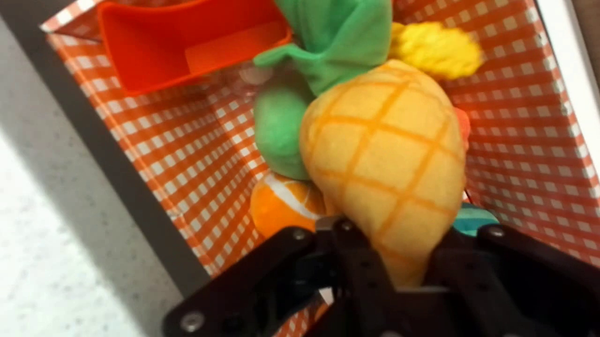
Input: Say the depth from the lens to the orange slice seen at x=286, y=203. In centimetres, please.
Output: 19cm
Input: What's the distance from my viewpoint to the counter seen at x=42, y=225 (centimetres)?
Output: 9cm
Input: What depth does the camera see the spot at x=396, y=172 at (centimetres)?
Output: 11cm
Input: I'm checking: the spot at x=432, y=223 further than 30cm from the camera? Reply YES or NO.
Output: NO
